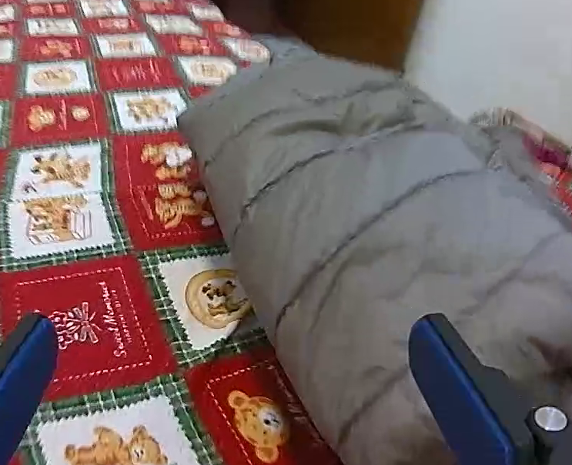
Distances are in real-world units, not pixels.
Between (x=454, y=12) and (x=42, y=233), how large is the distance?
212.1cm

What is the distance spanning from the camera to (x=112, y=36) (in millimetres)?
531

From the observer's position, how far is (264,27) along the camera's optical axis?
263.9 centimetres

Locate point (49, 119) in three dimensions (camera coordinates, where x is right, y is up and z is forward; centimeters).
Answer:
(-19.7, 9.2, 35.4)

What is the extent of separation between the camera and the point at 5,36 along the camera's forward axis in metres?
0.47

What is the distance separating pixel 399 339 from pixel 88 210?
21.0cm

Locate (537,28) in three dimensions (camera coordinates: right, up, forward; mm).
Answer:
(1025, 767, 1567)

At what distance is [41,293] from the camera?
22.5cm

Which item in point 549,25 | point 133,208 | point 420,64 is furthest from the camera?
point 420,64

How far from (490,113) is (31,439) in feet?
6.58

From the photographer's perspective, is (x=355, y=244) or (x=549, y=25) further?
(x=549, y=25)

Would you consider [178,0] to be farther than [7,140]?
Yes

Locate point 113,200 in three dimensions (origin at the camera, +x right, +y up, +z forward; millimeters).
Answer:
(-113, 20, 298)

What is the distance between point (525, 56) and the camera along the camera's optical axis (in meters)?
1.65

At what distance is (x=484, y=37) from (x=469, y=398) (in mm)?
2096

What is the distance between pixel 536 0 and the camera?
1.53 meters

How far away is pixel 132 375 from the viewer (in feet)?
0.68

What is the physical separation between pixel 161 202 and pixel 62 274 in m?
0.09

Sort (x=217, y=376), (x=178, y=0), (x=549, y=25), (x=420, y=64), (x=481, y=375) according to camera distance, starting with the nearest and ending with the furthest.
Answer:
(x=481, y=375) < (x=217, y=376) < (x=178, y=0) < (x=549, y=25) < (x=420, y=64)

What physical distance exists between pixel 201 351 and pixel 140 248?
79 millimetres

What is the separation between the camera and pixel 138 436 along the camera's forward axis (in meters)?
0.18

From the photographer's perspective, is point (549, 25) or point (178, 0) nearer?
point (178, 0)

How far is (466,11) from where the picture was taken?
1838mm
